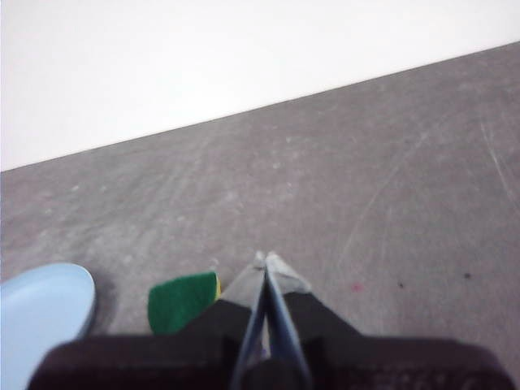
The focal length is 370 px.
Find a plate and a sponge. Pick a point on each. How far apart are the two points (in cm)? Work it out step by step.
Plate: pixel (47, 302), depth: about 42.5 cm
Sponge: pixel (175, 301), depth: about 32.5 cm
Offset in the image plane: about 17.6 cm
Depth offset = 42.5 - 32.5 = 10.0 cm
Total distance = sqrt(offset in the image plane^2 + depth offset^2) = sqrt(17.6^2 + 10.0^2) = 20.2 cm
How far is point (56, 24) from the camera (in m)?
0.727
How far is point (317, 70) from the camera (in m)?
0.738
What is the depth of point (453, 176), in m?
0.409
